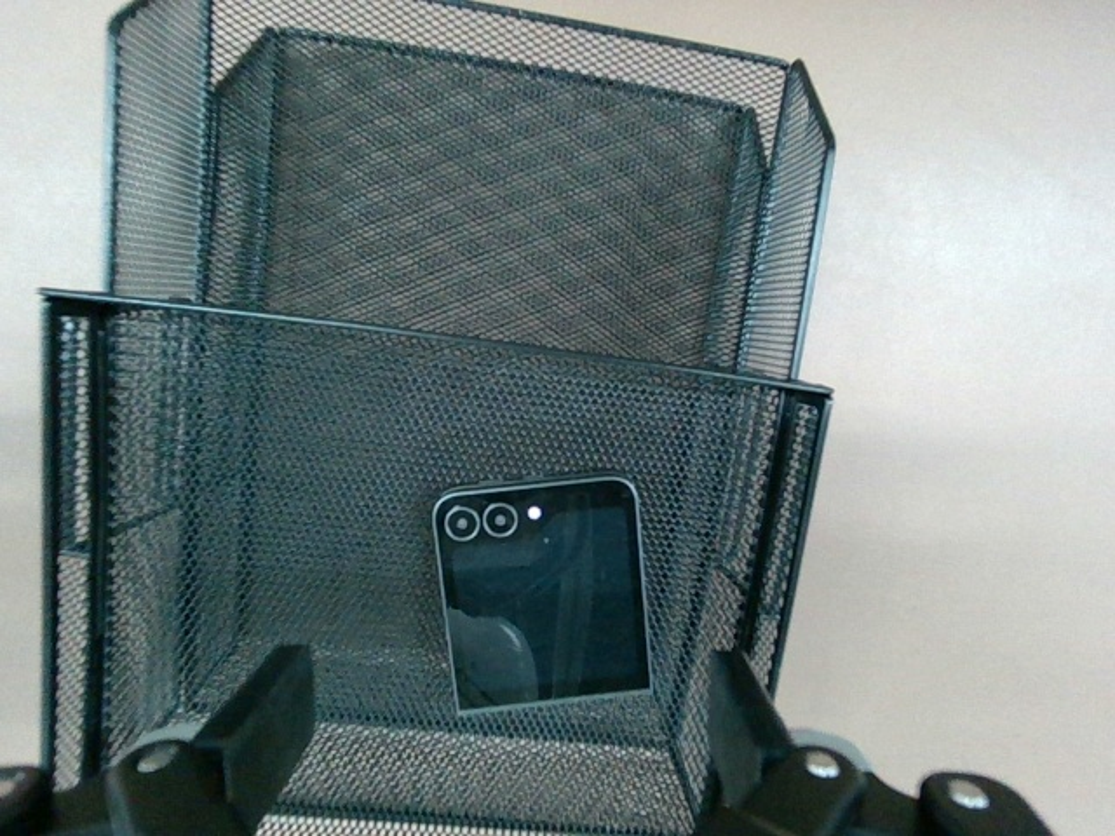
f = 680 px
- What distance is the small squarish black phone from the camera at? Round it.
- 9 inches.
- How wide is the small squarish black phone from the gripper's point of view? Round it.
- 3 inches.
